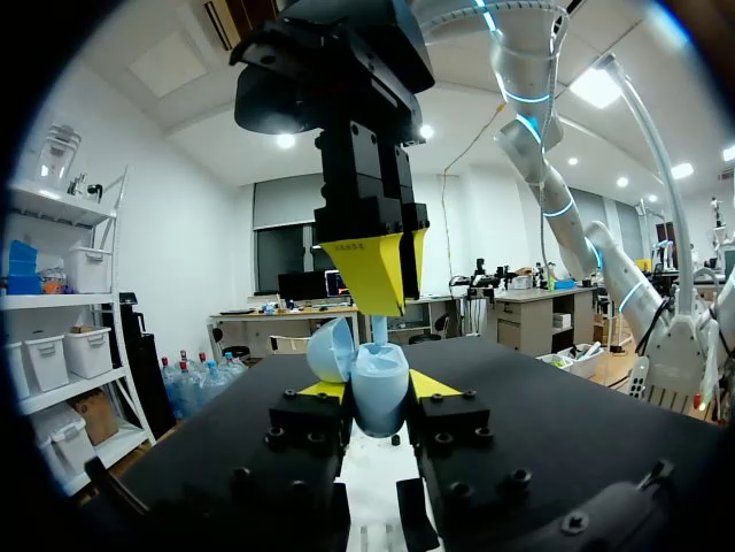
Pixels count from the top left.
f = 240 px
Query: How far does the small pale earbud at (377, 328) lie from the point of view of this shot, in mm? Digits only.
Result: 118
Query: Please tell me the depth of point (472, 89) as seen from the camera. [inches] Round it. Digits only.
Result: 56
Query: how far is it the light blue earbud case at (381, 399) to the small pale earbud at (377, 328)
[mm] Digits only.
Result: 38
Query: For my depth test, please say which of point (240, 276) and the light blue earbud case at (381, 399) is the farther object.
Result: point (240, 276)
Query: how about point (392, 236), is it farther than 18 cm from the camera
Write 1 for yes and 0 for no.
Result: 0
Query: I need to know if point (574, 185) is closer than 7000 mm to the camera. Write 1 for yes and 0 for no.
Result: 1
